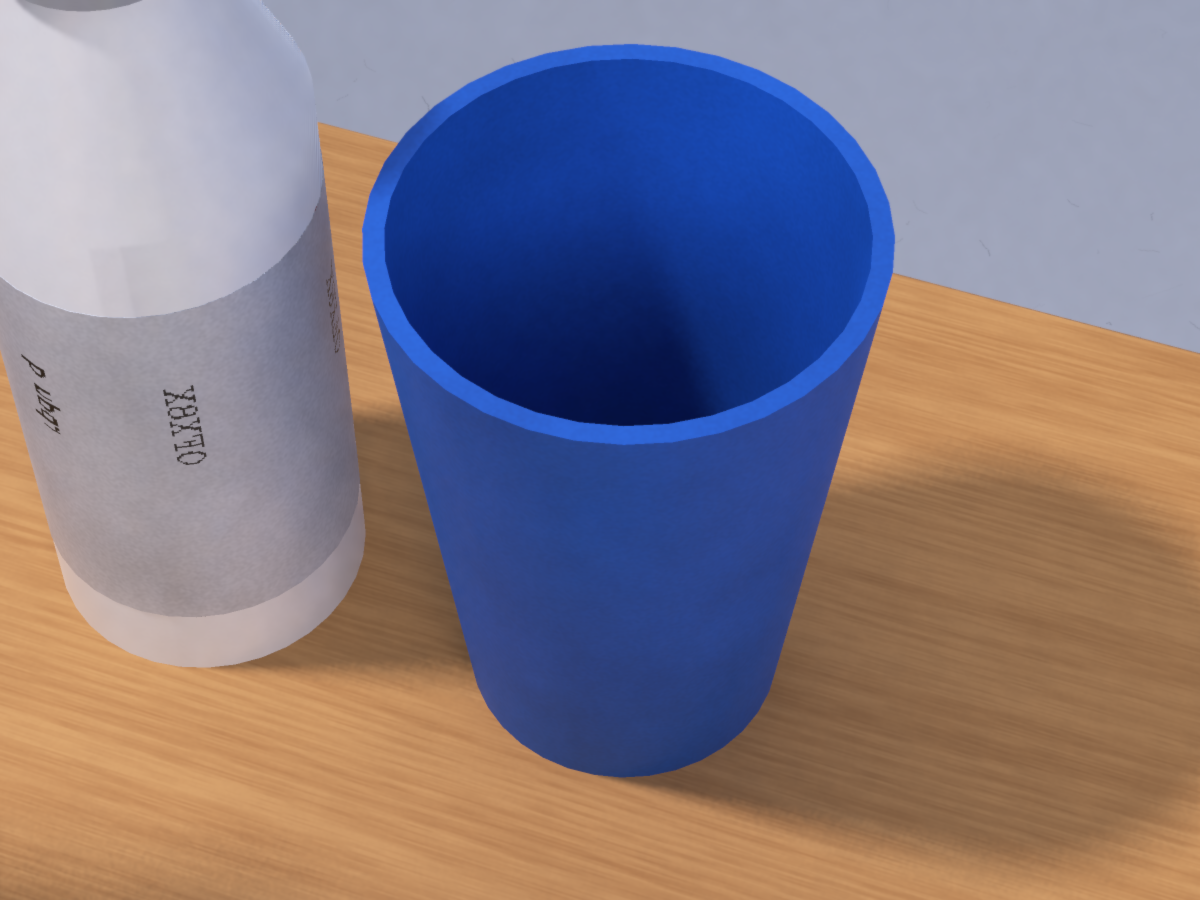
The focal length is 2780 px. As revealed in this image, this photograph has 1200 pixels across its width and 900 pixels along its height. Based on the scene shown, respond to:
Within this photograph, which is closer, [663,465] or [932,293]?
[663,465]

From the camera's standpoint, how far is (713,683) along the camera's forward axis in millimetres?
421

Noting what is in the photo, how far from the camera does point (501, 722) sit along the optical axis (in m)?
0.447

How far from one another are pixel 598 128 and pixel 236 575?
0.093m

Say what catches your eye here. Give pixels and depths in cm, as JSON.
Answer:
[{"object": "cup", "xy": [627, 310], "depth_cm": 43.3}]

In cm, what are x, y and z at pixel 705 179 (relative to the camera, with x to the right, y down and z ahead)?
(1.6, -4.0, 41.0)

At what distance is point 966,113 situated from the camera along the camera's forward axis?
143.3 centimetres

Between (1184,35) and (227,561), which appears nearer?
(227,561)

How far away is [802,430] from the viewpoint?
369 millimetres

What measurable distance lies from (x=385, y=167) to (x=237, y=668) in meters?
0.107

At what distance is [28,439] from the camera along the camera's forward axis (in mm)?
427

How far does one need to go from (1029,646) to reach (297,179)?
0.151 metres

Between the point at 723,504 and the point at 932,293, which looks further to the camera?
the point at 932,293

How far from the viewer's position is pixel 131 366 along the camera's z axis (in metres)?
0.393

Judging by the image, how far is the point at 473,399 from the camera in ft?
1.179

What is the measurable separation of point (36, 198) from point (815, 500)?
0.116 m

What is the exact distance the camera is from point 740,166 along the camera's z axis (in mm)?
405

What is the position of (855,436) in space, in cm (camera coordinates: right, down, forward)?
(4.5, -0.2, 48.4)
